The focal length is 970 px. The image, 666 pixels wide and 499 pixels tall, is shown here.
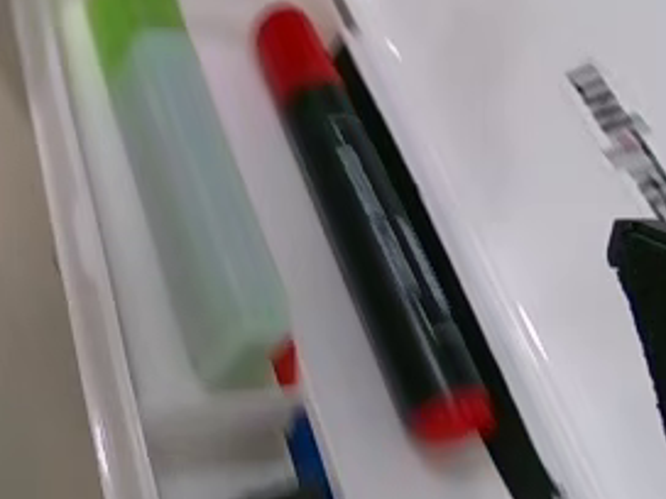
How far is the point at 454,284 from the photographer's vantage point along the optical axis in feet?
0.735

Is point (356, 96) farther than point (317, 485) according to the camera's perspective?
Yes

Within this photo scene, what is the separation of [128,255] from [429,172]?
0.254ft

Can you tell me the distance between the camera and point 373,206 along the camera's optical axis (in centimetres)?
21.9

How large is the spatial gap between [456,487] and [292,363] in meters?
0.047

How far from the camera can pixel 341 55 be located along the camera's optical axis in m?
0.259

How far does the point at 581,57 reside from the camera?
0.226 m

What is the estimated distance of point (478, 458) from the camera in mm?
217

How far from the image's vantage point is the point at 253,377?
193 mm

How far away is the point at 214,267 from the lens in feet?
0.629

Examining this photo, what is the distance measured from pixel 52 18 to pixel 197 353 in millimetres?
94

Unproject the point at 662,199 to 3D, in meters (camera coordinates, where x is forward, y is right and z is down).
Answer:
(0.210, 0.068, -0.011)

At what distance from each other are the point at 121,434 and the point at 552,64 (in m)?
0.129

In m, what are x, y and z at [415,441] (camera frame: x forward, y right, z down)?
(0.212, 0.017, 0.041)

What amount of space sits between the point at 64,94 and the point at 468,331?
0.346 feet

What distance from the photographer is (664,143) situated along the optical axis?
211 millimetres

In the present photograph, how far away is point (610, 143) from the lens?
0.715ft

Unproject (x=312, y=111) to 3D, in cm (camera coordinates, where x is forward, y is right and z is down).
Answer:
(23.3, -0.5, -3.3)

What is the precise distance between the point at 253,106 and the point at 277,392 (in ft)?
0.294
